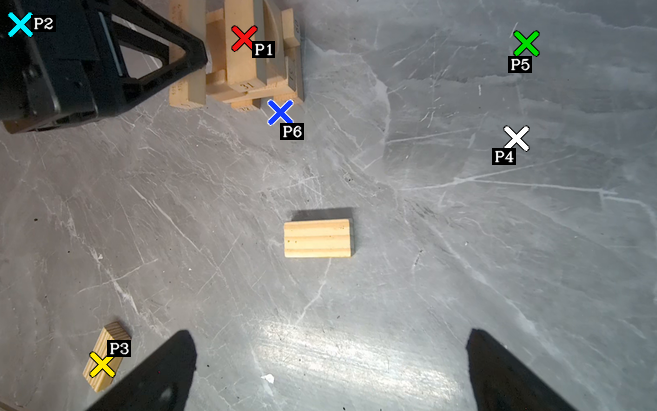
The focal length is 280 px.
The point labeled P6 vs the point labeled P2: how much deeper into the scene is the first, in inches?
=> 6.2 inches
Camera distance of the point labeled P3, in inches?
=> 12.3 inches
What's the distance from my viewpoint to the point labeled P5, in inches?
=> 7.8 inches
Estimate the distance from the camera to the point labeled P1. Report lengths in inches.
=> 7.5 inches
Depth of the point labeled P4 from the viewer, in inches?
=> 7.9 inches
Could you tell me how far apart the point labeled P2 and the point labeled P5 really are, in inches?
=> 11.4 inches
